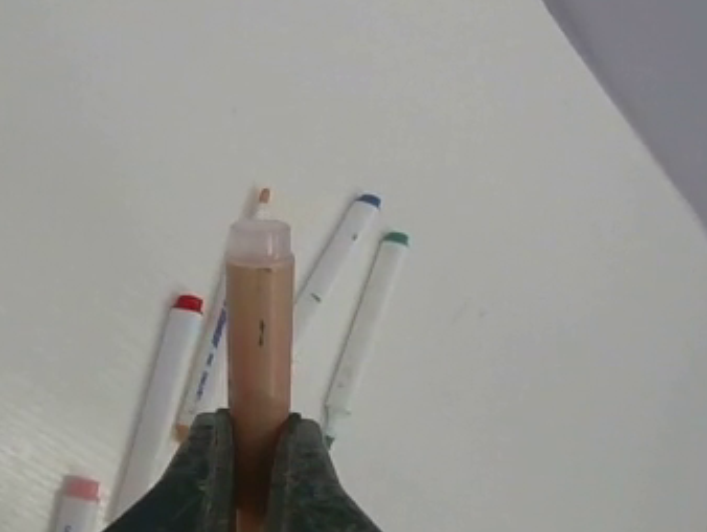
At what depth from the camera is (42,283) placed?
28.3 centimetres

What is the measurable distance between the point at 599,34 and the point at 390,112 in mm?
185

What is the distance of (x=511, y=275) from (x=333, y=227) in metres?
0.13

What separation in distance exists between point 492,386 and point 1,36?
296mm

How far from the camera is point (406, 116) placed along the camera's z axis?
42.0 centimetres

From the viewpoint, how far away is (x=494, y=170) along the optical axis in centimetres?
46.5

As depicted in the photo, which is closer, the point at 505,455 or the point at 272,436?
the point at 272,436

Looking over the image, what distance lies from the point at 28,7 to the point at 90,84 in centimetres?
3.3

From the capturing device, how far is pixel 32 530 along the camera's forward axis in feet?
0.89

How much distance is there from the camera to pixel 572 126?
520mm

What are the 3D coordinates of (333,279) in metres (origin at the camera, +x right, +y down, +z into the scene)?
(-0.009, 0.006, 0.368)

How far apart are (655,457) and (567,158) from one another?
8.45 inches

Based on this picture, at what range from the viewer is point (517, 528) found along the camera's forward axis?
0.45 metres

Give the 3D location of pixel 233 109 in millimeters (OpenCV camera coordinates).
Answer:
(-51, -64, 346)

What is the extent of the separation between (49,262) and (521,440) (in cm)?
28.8

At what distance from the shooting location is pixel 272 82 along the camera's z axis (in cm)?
36.3

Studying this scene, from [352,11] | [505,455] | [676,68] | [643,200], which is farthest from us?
[643,200]

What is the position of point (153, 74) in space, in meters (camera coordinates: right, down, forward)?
(-0.078, -0.074, 0.322)

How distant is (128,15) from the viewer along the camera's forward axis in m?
0.32

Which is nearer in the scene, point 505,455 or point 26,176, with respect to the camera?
point 26,176

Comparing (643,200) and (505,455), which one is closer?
(505,455)

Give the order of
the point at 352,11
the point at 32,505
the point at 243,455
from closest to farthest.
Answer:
the point at 243,455, the point at 32,505, the point at 352,11

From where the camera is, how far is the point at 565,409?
1.621 ft
